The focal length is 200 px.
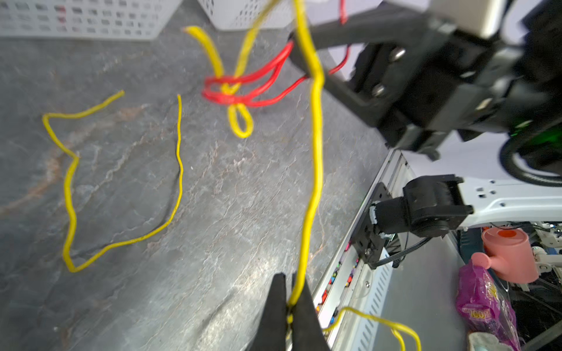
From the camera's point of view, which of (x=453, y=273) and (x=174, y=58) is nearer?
(x=174, y=58)

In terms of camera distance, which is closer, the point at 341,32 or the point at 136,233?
the point at 341,32

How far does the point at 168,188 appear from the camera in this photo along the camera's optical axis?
0.681 feet

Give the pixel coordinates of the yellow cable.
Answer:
(316, 158)

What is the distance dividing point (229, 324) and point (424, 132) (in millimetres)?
234

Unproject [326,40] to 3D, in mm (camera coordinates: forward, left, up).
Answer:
(116, -24, 73)

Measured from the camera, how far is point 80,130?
0.592 feet

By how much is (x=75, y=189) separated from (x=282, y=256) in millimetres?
217

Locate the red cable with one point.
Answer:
(267, 71)

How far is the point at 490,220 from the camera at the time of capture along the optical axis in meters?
0.28

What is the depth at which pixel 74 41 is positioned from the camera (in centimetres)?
20.0

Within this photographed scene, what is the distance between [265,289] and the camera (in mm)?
234

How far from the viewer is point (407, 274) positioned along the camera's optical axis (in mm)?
422

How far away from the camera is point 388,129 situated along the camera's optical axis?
0.14 m

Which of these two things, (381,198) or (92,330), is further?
(381,198)

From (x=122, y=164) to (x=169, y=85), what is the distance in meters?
0.11

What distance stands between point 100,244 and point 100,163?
0.07 meters

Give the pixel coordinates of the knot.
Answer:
(229, 91)

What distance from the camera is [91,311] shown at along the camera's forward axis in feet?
0.49

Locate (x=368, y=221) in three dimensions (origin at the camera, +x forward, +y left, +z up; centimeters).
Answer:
(38.9, -16.5, -9.0)
